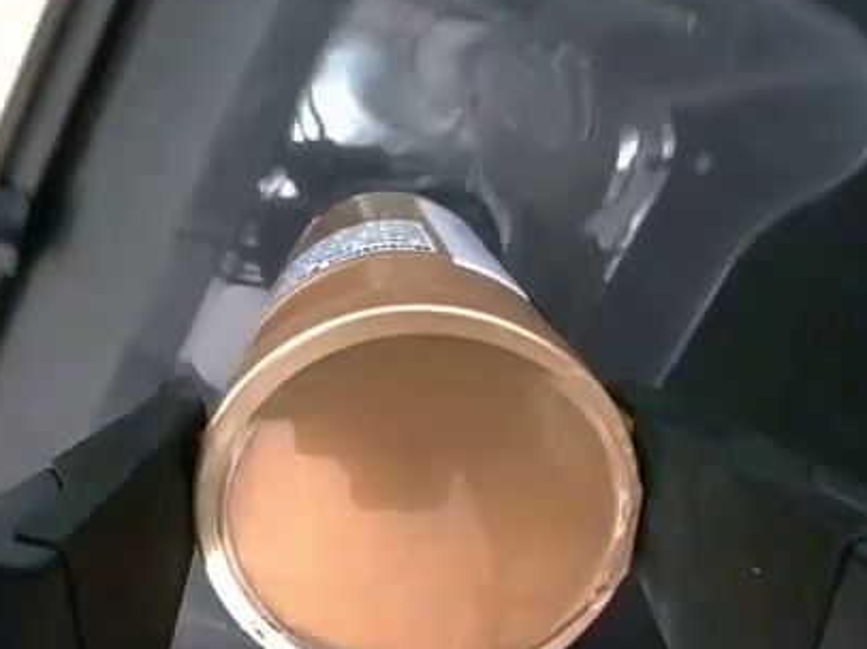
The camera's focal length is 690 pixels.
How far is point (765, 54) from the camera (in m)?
0.238
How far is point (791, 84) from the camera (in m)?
0.239
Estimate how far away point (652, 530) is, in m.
0.086
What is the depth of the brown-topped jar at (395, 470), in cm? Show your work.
True span ~ 5.8 cm
Edges: (229, 608), (557, 337)
Span in pixels = sqrt((557 - 229)**2 + (608 - 337)**2) = 425 px
Depth = focal length * true span / span in pixels = 690 * 5.8 / 425 = 9.4 cm
